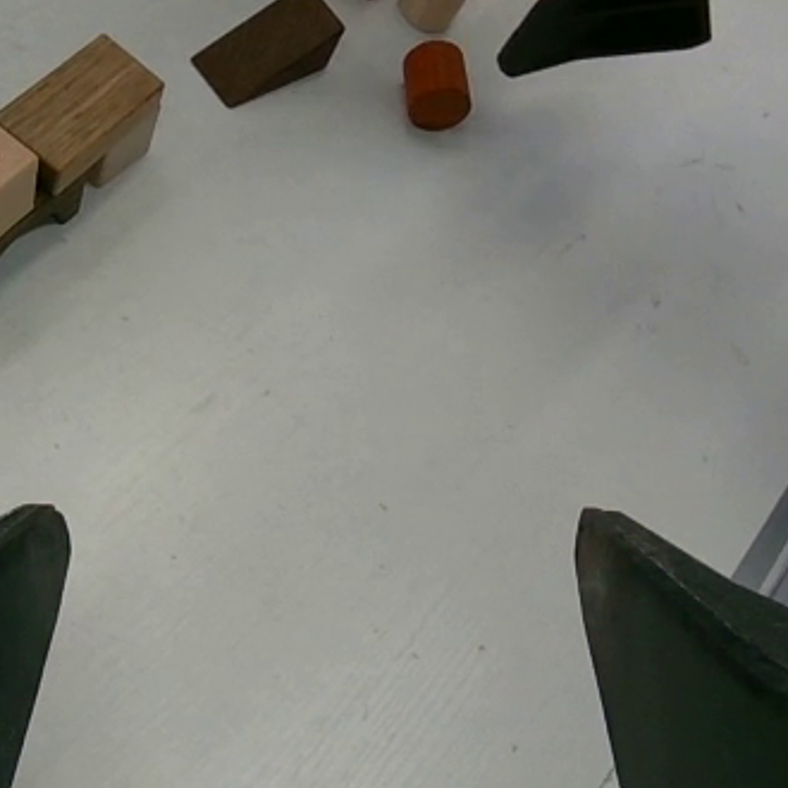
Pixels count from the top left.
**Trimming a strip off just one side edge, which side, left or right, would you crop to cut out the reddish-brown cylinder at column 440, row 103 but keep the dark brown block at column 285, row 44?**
right

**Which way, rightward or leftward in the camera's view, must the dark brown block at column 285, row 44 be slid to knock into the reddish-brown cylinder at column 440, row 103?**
rightward

